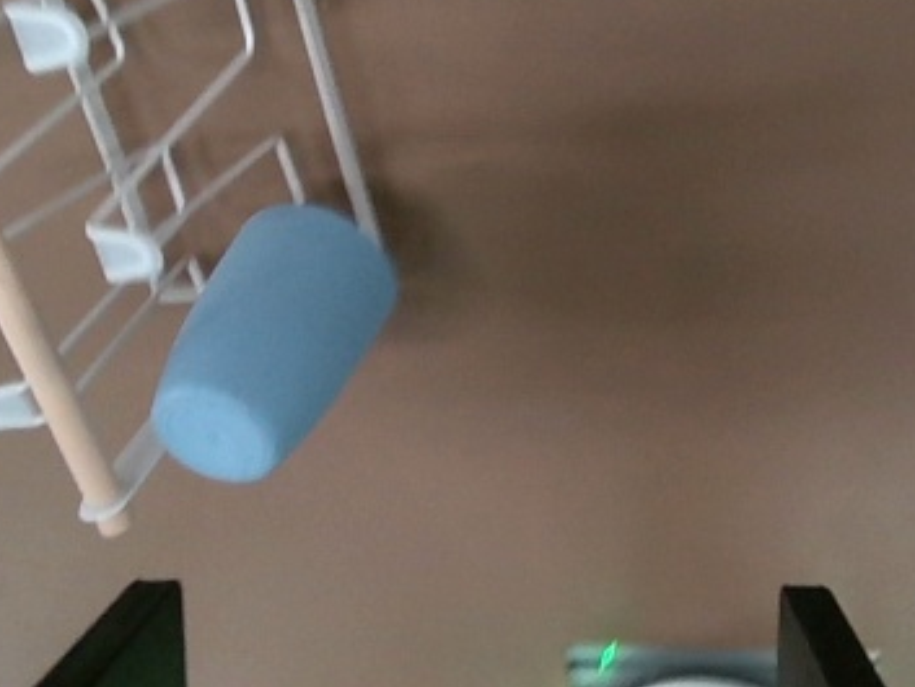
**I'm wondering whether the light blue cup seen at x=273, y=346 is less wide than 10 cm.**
yep

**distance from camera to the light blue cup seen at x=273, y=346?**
~15.4 in

